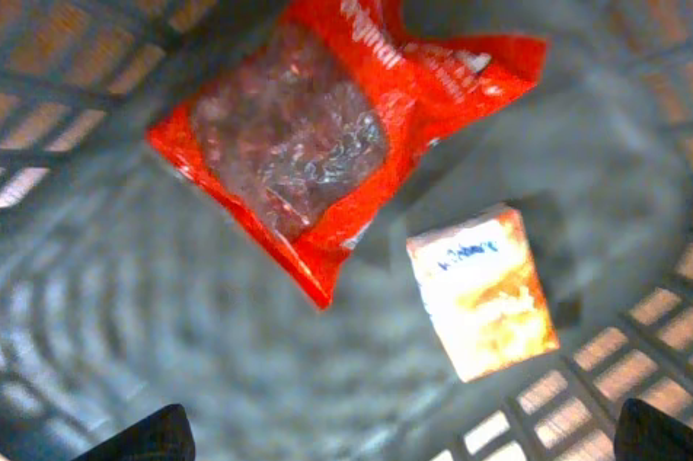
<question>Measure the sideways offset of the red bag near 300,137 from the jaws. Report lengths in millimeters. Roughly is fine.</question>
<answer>39 to the left</answer>
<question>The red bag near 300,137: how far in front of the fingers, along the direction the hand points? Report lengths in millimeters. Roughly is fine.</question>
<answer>107</answer>
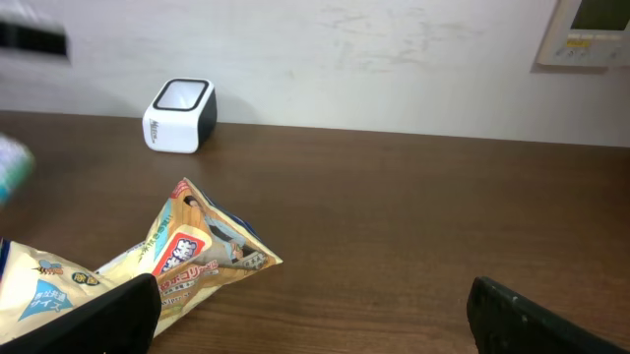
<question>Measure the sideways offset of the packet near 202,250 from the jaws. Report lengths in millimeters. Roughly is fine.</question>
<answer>82 to the left</answer>
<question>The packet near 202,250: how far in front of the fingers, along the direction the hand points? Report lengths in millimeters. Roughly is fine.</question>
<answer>120</answer>
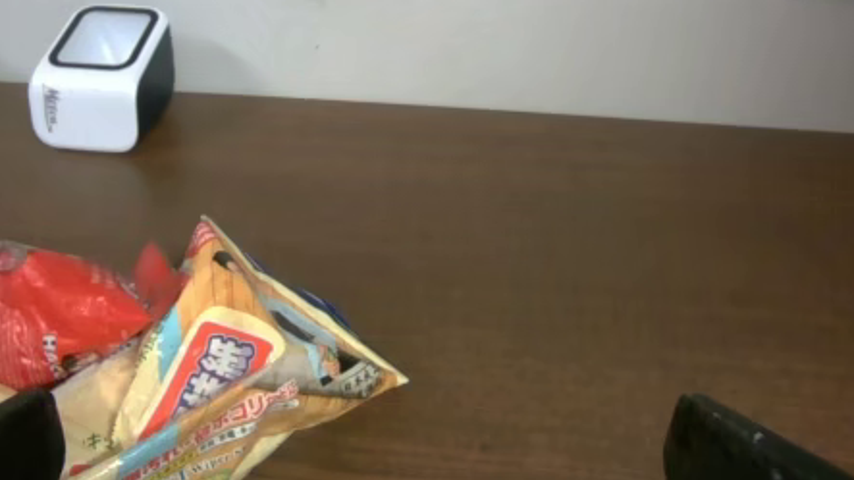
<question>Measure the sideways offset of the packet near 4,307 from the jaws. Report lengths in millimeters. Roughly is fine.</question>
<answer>154 to the left</answer>
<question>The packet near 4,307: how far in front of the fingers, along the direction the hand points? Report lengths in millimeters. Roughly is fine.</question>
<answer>150</answer>
